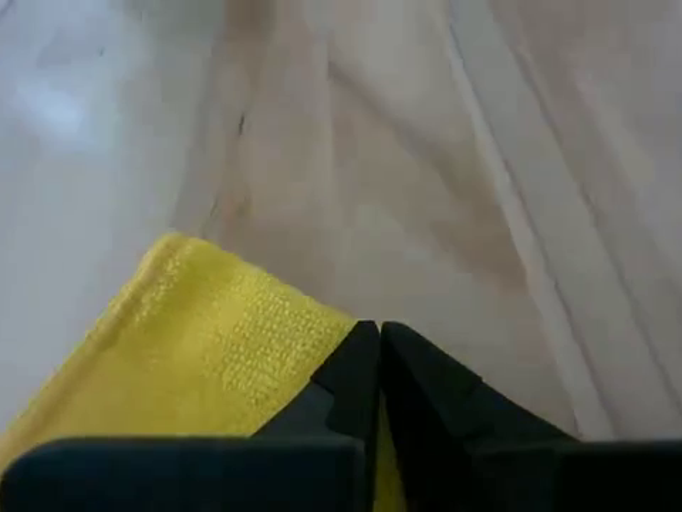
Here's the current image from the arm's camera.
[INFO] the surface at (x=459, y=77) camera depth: 133 mm
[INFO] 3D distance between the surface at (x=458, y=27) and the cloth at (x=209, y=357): 125 mm
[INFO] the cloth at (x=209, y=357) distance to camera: 98 mm
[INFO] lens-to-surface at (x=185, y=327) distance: 102 mm
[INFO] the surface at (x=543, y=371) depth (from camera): 80 mm
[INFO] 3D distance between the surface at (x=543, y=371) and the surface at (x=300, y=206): 64 mm
